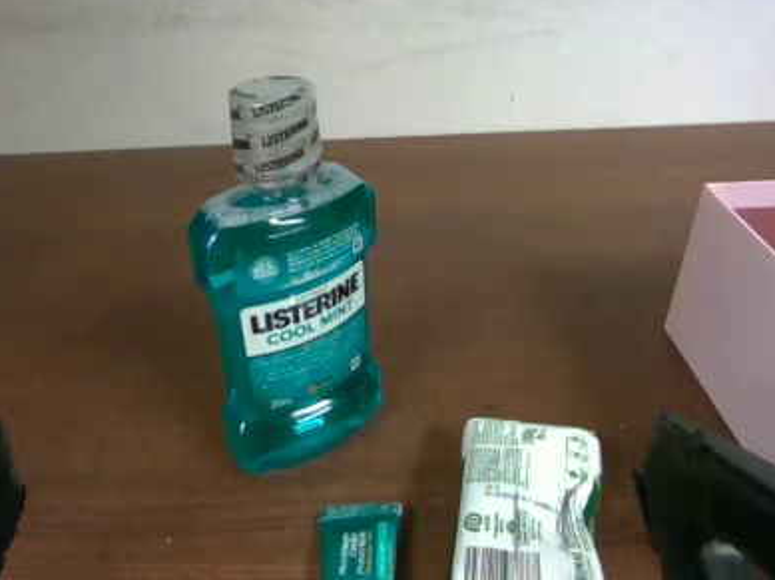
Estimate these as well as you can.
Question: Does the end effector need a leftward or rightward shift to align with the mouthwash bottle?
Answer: left

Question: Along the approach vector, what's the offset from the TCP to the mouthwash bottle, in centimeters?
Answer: 14.1

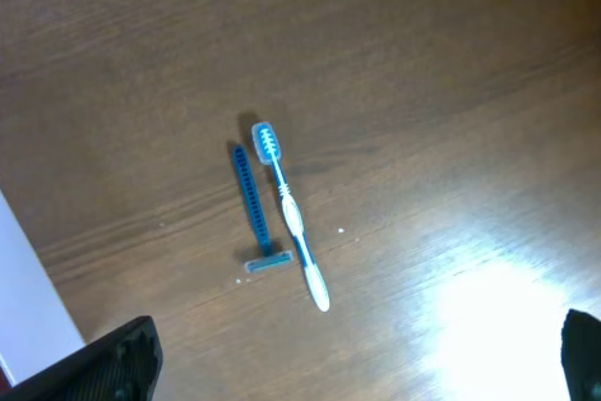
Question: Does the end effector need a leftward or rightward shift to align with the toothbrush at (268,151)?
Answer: left

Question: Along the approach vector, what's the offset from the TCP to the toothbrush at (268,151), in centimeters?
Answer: 27.5

